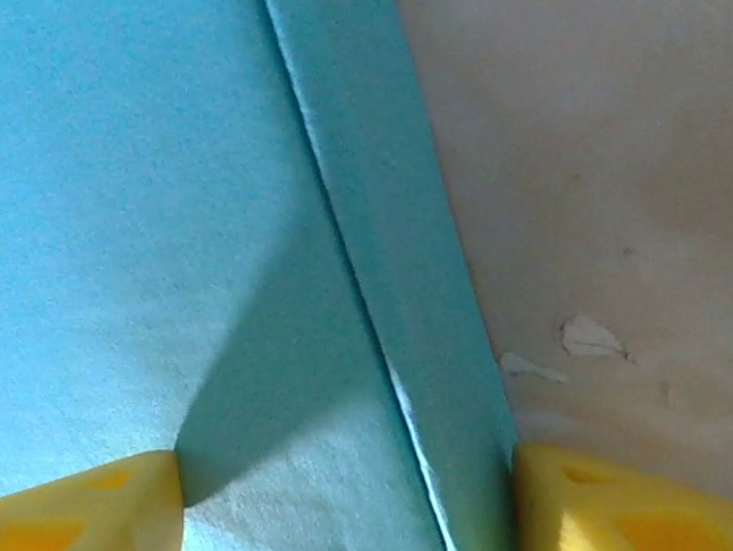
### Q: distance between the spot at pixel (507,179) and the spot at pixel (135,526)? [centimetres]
Around 6.3 cm

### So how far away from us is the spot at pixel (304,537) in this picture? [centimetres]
Around 9.2 cm

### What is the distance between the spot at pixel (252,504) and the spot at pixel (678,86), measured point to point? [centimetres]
Around 8.0 cm

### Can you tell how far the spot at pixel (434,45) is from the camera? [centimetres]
Around 8.1 cm

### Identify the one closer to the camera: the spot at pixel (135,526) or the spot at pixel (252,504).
The spot at pixel (135,526)

